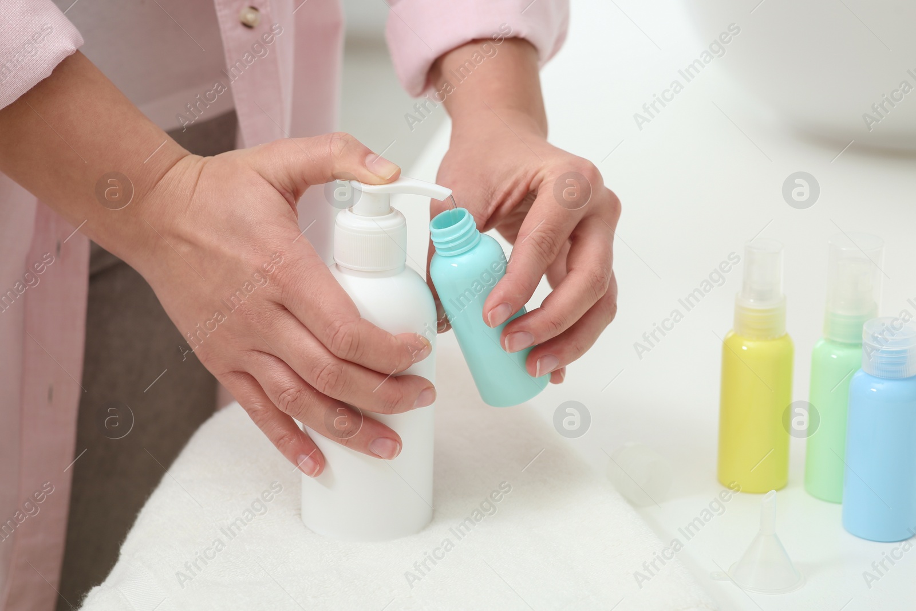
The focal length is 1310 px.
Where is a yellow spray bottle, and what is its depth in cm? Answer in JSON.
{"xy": [757, 378], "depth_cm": 67.0}
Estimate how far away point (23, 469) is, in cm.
77.5
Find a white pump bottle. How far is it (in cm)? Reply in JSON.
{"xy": [393, 310], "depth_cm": 57.8}
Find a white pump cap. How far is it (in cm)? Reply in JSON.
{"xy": [378, 225], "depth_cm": 57.2}
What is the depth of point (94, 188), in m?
0.603
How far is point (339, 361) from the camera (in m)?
0.582
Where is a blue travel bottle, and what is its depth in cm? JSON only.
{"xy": [465, 307], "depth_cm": 59.4}
